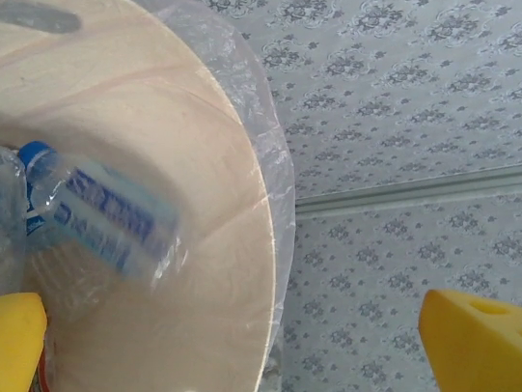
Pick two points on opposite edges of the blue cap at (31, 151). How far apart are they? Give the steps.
Actual span ≈ 2.3 cm
Endpoints: (20, 159), (46, 143)
Span in the image = sqrt((46 - 20)^2 + (159 - 143)^2) = 31 px
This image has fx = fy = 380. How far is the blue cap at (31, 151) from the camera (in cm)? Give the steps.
Depth = focal length * actual span / span in the image = 380 * 2.3 / 31 = 28.2 cm
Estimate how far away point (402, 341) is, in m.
0.732
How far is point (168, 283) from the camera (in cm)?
31.4
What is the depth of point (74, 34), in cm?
21.9
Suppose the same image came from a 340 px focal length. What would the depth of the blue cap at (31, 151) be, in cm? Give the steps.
Depth = focal length * actual span / span in the image = 340 * 2.3 / 31 = 25.2 cm
